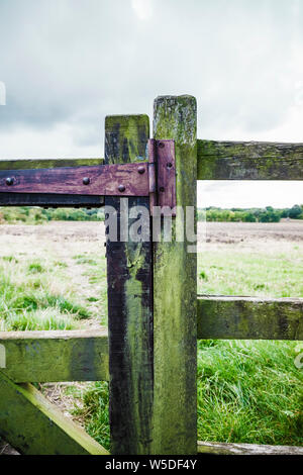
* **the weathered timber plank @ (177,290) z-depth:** 37.1 inches.
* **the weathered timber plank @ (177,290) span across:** 4.0 inches.
